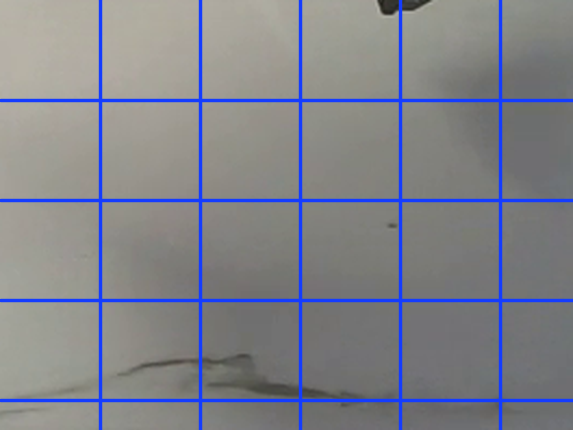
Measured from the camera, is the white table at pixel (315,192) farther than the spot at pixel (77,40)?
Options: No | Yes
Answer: No
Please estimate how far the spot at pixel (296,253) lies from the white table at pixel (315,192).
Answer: 13 mm.
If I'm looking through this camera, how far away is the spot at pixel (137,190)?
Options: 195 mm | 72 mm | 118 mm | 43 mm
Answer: 195 mm
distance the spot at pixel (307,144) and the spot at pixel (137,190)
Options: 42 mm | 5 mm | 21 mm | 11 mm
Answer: 42 mm
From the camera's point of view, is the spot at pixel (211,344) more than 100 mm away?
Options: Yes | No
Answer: Yes
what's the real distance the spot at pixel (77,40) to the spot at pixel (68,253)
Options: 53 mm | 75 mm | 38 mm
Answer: 53 mm
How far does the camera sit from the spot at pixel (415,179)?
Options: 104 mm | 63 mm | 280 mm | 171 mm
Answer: 171 mm
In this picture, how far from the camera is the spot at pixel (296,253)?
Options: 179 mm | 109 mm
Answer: 179 mm
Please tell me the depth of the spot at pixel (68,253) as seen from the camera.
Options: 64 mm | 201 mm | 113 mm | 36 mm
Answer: 201 mm
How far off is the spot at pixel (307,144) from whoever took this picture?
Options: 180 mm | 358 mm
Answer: 180 mm
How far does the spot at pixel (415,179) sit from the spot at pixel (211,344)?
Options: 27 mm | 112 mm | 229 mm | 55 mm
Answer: 55 mm
